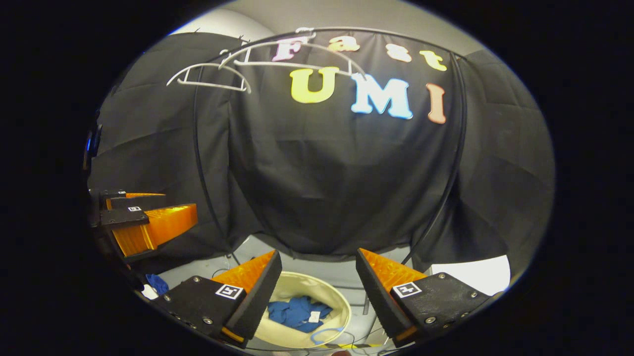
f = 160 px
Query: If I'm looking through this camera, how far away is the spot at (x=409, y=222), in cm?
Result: 102.8
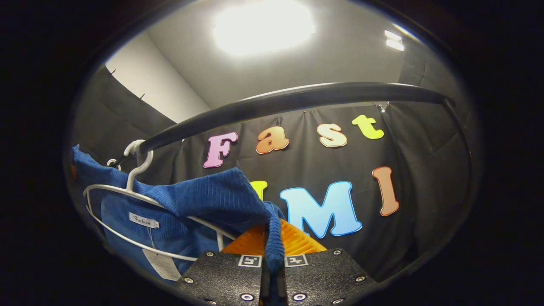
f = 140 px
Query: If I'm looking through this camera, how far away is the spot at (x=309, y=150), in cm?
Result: 76.2
